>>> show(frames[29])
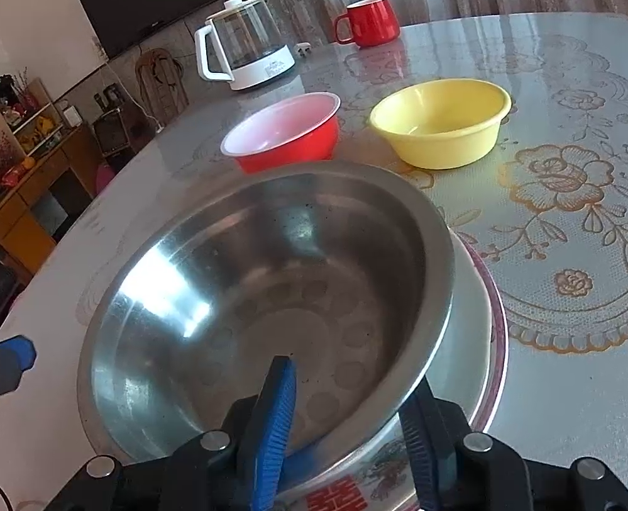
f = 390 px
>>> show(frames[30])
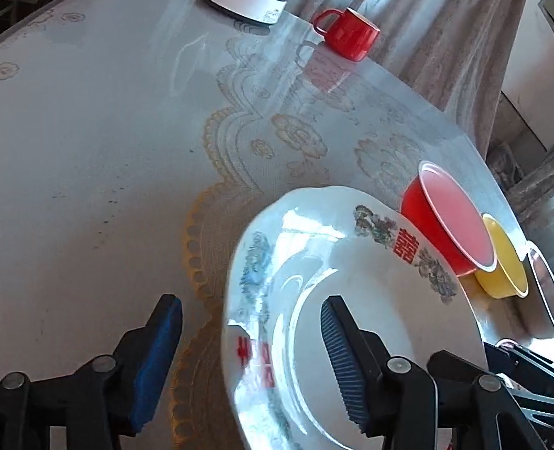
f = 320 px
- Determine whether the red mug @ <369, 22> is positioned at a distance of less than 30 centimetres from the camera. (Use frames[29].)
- No
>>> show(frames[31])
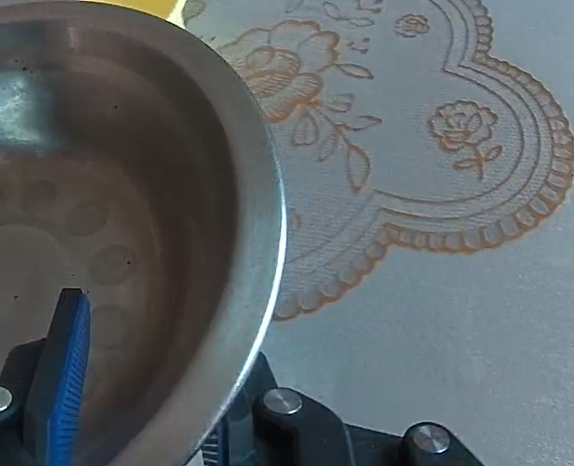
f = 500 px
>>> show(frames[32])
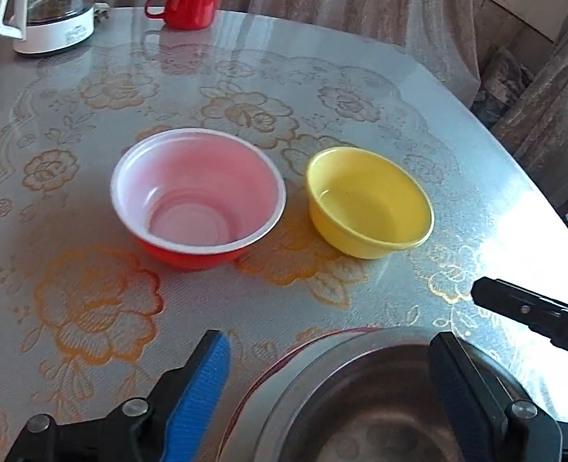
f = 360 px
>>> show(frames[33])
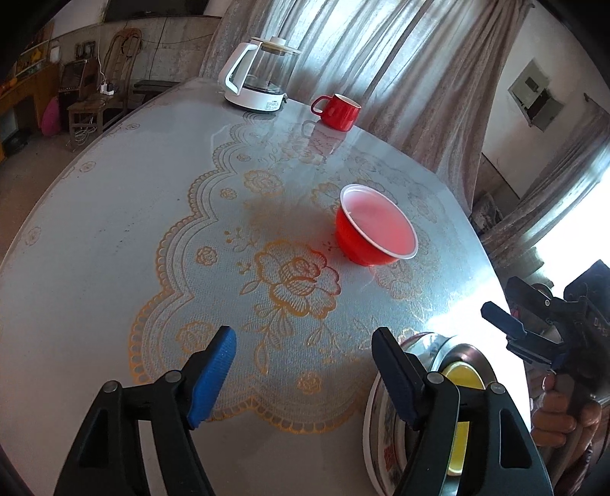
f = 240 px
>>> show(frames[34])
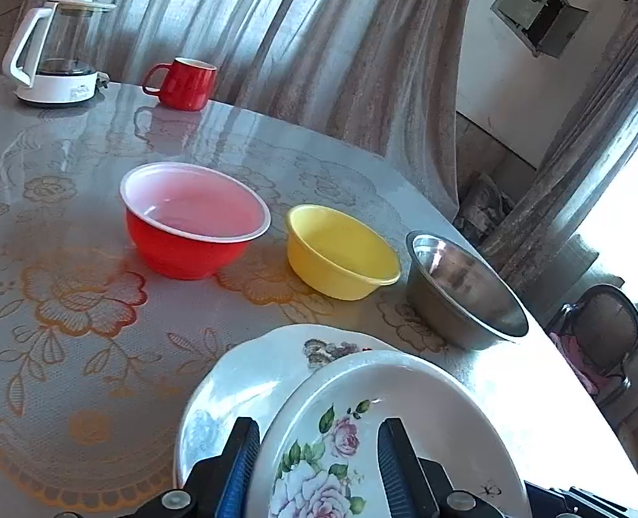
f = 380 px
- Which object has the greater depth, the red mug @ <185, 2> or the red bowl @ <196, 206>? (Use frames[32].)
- The red mug
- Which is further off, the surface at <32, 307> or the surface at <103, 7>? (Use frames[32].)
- The surface at <103, 7>
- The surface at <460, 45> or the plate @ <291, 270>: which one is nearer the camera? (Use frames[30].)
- The plate @ <291, 270>
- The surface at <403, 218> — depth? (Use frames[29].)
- 15.9 centimetres
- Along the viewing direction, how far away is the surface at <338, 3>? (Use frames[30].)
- 140.2 centimetres
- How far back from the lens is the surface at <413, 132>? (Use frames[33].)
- 139.5 centimetres
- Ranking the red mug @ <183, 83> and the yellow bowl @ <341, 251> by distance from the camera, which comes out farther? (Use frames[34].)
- The red mug
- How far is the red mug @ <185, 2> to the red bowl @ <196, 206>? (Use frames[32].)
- 40.6 centimetres
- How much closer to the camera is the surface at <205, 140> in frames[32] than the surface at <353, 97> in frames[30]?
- 17.2 centimetres
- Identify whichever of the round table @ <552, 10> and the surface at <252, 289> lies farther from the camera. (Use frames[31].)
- The round table @ <552, 10>
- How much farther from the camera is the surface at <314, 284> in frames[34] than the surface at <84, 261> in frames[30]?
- 19.9 centimetres
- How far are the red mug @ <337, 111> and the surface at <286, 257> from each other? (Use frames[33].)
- 46.7 centimetres
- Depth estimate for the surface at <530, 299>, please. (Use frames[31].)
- 17.2 centimetres
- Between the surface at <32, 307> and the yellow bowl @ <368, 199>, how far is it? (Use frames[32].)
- 29.4 centimetres
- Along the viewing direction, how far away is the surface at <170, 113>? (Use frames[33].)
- 30.9 centimetres
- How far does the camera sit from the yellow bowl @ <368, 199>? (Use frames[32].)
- 32.9 centimetres
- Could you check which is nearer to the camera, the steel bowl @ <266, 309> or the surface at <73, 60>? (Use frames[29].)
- The steel bowl @ <266, 309>
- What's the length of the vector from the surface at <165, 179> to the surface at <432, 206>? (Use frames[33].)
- 58.7 centimetres
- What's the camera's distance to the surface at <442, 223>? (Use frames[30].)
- 21.8 centimetres
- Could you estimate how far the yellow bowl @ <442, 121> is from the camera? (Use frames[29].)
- 32.4 centimetres
